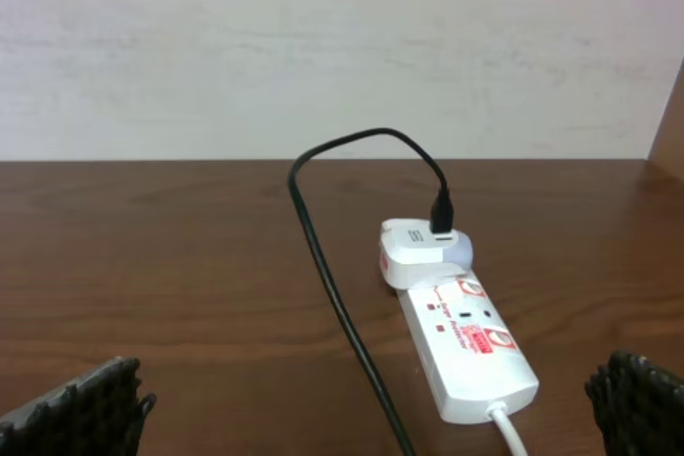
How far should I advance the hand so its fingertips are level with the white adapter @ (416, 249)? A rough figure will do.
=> 0.24 meters
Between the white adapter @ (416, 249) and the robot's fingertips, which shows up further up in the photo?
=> the white adapter @ (416, 249)
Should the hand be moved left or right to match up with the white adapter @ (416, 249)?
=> right
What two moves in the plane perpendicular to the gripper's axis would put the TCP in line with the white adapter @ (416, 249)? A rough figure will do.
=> right by 0.04 meters / down by 0.08 meters
